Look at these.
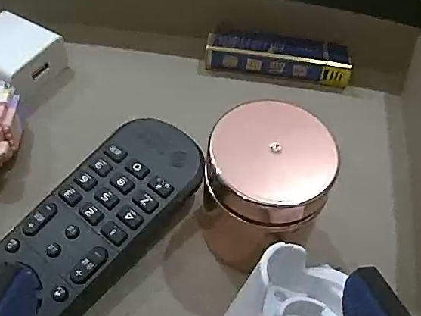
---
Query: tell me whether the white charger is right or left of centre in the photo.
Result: Left
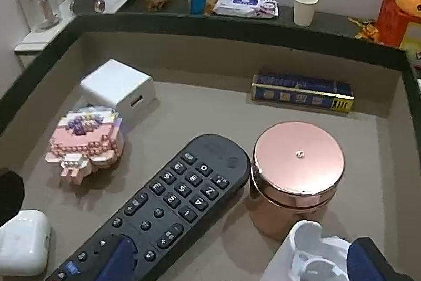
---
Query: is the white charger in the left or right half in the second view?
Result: Left
